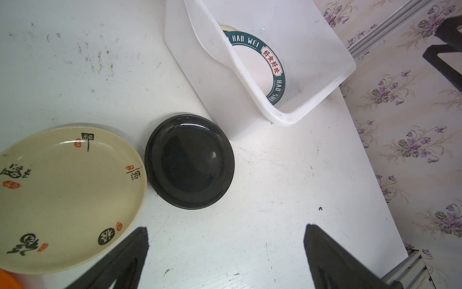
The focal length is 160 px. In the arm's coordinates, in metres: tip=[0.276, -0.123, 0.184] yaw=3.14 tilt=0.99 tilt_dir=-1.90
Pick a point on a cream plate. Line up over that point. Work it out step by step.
Cream plate: at (74, 181)
Where the gripper would land: (173, 230)
Gap right in the picture: about -0.127 m
Gap up in the picture: about 0.054 m
Picture right, in the arm's axes = (cos(yaw), sin(yaw)) = (cos(3.14), sin(3.14)) = (-1.000, 0.002)
Picture up, in the arm's axes = (-sin(yaw), cos(yaw)) = (-0.002, -1.000)
Move = gap right * picture right + gap up * picture up = -0.127 * (-1.000, 0.002) + 0.054 * (-0.002, -1.000) = (0.127, -0.054) m
New position = tip + move = (0.276, -0.123) + (0.127, -0.054) = (0.403, -0.177) m
Distance to move = sqrt(0.127^2 + (-0.054)^2) = 0.138 m
Lined up to begin with (within 0.02 m)? 0.138 >= 0.02, so no
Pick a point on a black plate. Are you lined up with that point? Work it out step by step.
Black plate: at (188, 154)
Where the gripper would land: (173, 230)
Gap right in the picture: about 0.010 m
Gap up in the picture: about 0.108 m
Picture right, in the arm's axes = (cos(yaw), sin(yaw)) = (cos(3.14), sin(3.14)) = (-1.000, 0.002)
Picture up, in the arm's axes = (-sin(yaw), cos(yaw)) = (-0.002, -1.000)
Move = gap right * picture right + gap up * picture up = 0.010 * (-1.000, 0.002) + 0.108 * (-0.002, -1.000) = (-0.010, -0.108) m
New position = tip + move = (0.276, -0.123) + (-0.010, -0.108) = (0.266, -0.231) m
Distance to move = sqrt((-0.010)^2 + (-0.108)^2) = 0.108 m
Lined up (within 0.02 m)? 0.108 >= 0.02, so no
